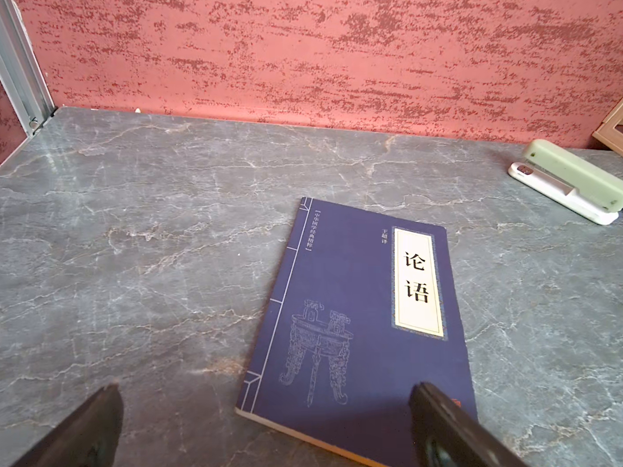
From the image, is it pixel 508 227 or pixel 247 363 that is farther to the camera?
pixel 508 227

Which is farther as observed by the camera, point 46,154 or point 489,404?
point 46,154

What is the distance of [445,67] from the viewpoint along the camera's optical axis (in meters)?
0.422

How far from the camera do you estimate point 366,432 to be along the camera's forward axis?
16.7cm

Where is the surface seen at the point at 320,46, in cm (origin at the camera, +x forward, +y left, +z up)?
(37.5, -0.9, 21.8)

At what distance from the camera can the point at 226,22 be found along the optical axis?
0.340 metres

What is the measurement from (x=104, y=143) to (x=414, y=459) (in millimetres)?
369

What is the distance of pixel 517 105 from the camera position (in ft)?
1.563

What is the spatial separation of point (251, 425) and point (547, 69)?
0.539 metres

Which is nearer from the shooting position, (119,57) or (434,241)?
(434,241)

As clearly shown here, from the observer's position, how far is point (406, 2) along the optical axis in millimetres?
364

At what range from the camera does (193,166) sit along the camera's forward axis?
0.985ft

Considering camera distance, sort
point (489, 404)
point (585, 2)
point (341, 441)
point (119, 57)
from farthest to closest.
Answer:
point (585, 2) → point (119, 57) → point (489, 404) → point (341, 441)

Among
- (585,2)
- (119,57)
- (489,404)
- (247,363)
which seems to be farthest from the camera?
(585,2)

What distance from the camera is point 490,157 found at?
0.428 m

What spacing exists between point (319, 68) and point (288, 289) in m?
0.298

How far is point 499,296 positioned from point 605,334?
0.074 metres

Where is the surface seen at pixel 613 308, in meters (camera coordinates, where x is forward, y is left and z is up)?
(0.286, -0.241, -0.057)

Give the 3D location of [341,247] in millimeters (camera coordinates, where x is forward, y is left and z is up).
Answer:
(252, -22, -11)

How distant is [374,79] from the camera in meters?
0.415

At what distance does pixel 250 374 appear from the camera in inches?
6.85

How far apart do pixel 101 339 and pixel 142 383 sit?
0.040 m

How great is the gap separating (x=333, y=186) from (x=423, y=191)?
10.1cm
